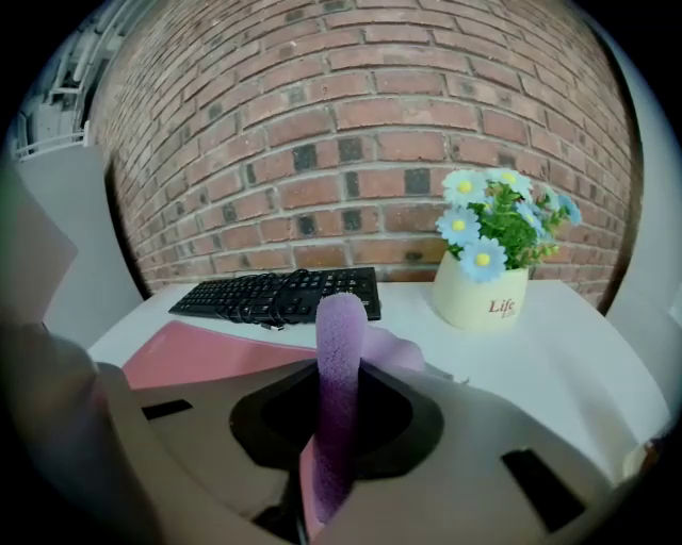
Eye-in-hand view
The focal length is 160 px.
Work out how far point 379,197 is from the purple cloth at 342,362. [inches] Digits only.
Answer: 9.8
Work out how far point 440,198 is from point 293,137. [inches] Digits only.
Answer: 10.5
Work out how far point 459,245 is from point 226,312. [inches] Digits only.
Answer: 12.3
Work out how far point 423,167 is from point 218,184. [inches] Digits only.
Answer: 15.6
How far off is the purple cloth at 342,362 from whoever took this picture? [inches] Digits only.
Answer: 3.3
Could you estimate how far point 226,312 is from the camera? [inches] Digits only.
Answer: 8.8
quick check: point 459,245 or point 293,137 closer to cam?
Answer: point 459,245
